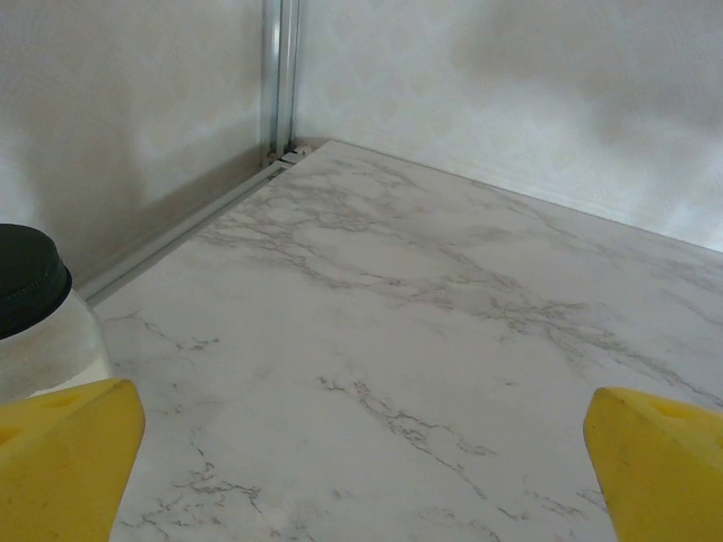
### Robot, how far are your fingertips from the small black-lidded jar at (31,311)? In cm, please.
10.4

